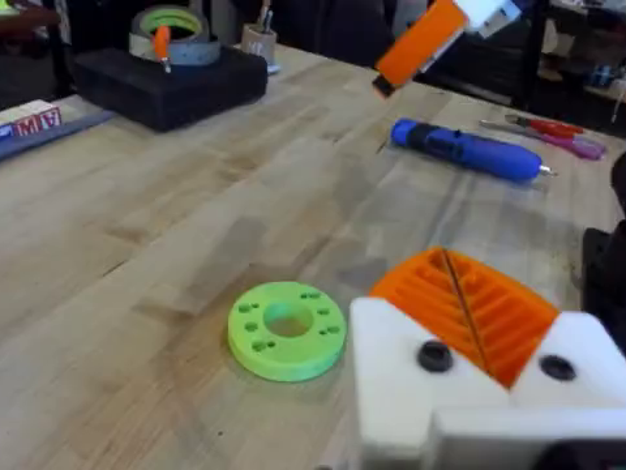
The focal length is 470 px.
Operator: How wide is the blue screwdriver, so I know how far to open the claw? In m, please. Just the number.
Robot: 0.046
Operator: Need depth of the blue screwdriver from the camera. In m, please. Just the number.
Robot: 0.641
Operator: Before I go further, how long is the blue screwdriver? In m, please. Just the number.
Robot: 0.209
